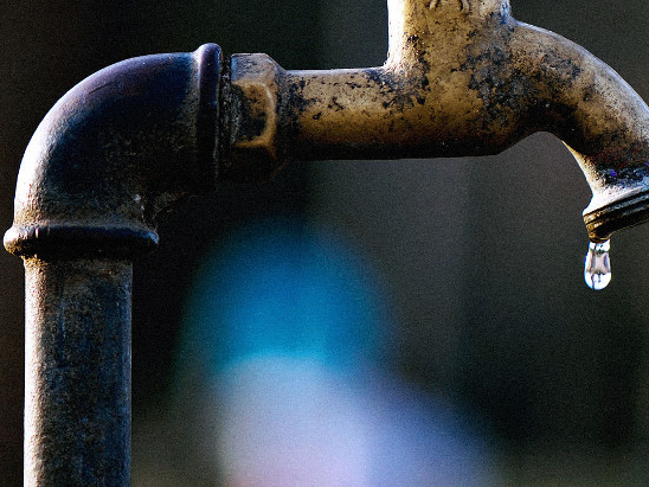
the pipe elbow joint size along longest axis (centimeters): 5.7
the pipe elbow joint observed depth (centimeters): 21.0
